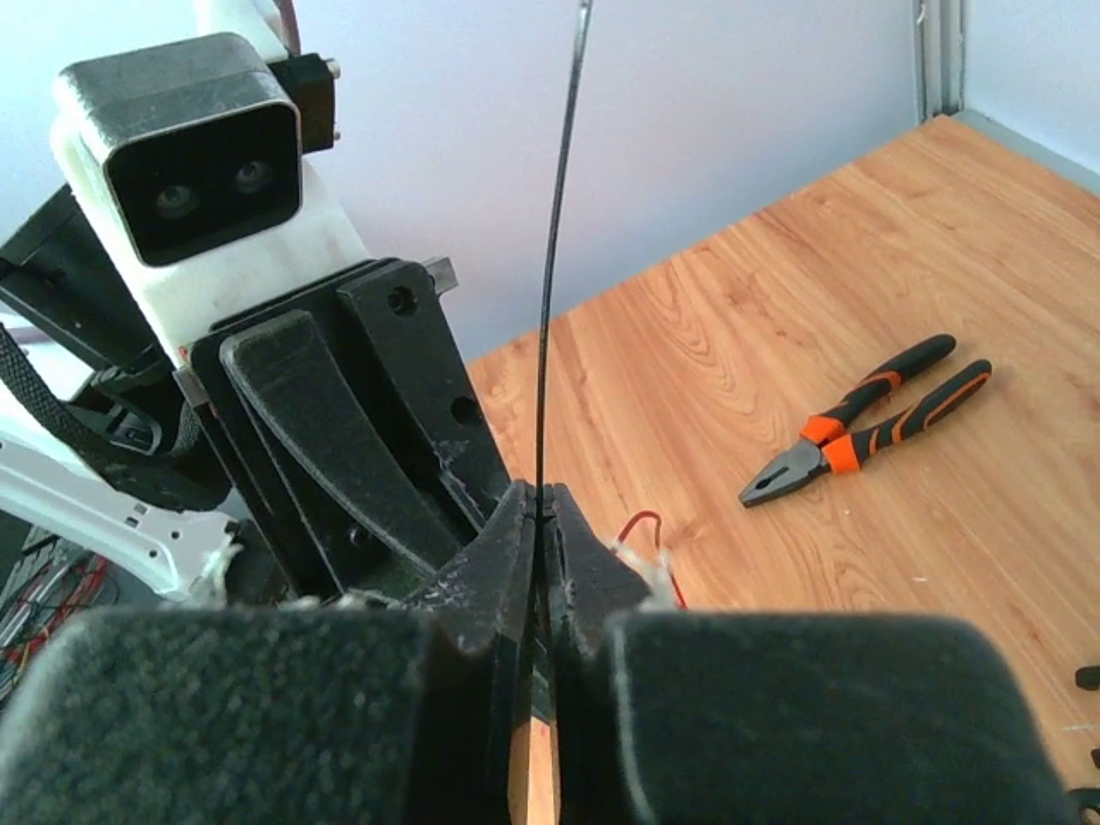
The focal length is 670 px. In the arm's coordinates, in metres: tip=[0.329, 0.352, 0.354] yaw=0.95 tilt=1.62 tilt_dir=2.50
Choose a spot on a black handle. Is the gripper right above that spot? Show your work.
Black handle: at (846, 454)
Where the gripper would land: (772, 821)
Error right in the image ~ 0.105 m
Error up in the image ~ 0.215 m
Image right, in the arm's axes = (cos(yaw), sin(yaw)) = (cos(0.95), sin(0.95)) = (0.582, 0.813)
Image up, in the arm's axes = (-sin(yaw), cos(yaw)) = (-0.813, 0.582)
Move = error right * image right + error up * image up = 0.105 * (0.582, 0.813) + 0.215 * (-0.813, 0.582) = (-0.114, 0.210) m
New position = tip + move = (0.329, 0.352) + (-0.114, 0.210) = (0.215, 0.562) m
Length of the move = sqrt((-0.114)**2 + 0.210**2) = 0.239 m
Lined up (within 0.02 m)? 0.239 >= 0.02, so no
